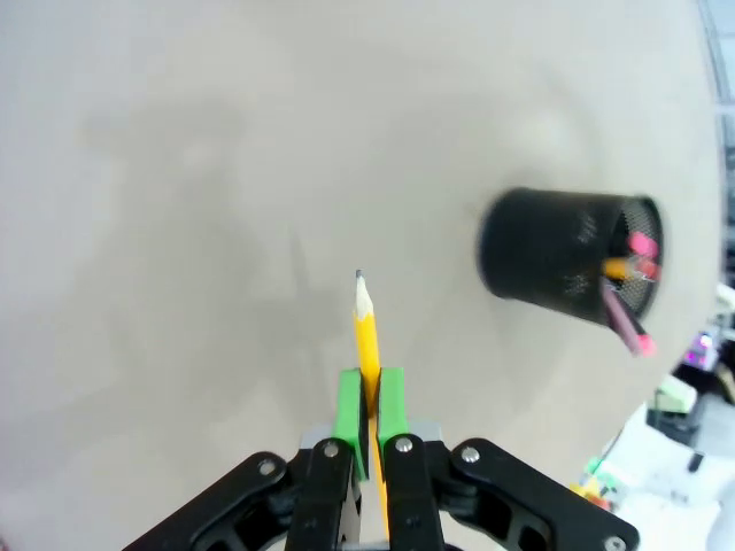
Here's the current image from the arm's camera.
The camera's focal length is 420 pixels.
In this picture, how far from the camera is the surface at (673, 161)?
The z-distance from the camera to the surface at (673, 161) is 39.5cm.
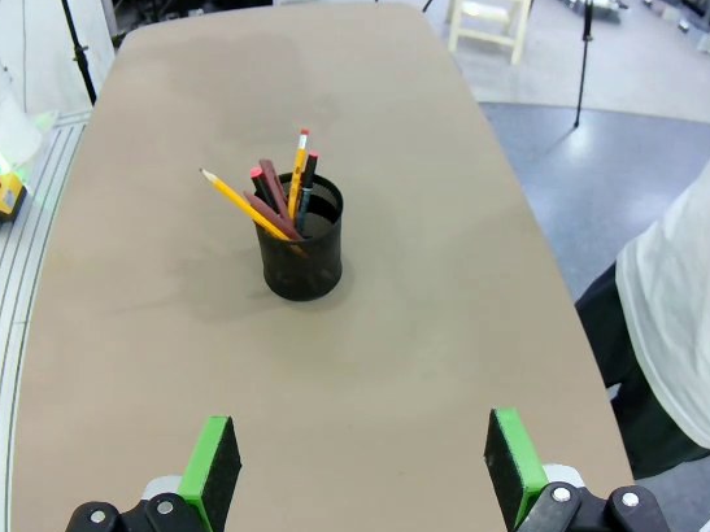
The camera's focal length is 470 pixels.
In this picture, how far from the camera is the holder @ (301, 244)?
The z-distance from the camera to the holder @ (301, 244) is 40.1cm.
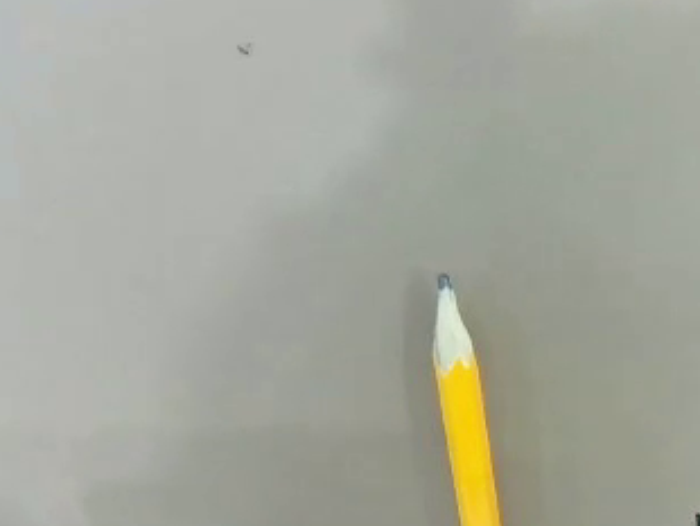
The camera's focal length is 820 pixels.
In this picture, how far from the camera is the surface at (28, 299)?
The z-distance from the camera to the surface at (28, 299) is 15.4cm.
